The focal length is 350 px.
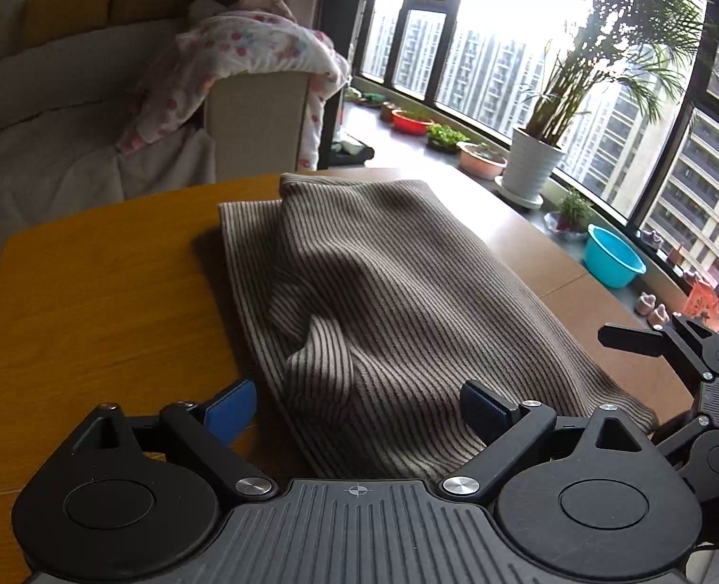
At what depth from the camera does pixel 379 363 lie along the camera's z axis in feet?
0.531

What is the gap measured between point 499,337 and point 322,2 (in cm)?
119.0

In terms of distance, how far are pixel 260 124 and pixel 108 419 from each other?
76.5 cm

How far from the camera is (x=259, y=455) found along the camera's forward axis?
0.154 m

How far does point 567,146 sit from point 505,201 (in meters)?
0.619

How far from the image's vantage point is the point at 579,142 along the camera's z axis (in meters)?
1.724

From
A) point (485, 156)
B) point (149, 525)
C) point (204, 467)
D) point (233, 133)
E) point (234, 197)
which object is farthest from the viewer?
point (485, 156)

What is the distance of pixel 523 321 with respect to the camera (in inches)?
7.77

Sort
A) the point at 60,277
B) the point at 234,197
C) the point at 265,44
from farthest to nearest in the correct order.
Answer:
1. the point at 265,44
2. the point at 234,197
3. the point at 60,277

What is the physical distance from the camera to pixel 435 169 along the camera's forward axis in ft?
1.593

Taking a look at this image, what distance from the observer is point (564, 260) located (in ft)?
1.225

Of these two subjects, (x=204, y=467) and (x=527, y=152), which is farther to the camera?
(x=527, y=152)

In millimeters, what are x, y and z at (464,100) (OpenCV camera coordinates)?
(850, -1553, 2469)

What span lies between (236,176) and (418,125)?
2.121 m

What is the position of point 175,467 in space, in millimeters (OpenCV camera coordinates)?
(-41, 38, 63)

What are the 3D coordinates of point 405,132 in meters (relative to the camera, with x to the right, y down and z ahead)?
(0.360, -1.250, 2.565)

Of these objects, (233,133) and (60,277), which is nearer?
(60,277)

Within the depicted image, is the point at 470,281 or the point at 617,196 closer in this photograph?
the point at 470,281

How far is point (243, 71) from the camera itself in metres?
0.566

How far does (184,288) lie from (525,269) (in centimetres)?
31.2

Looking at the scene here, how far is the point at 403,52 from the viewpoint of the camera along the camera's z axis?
9.348 ft

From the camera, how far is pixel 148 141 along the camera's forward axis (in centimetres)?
58.5

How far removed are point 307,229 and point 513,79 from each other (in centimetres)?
257.7
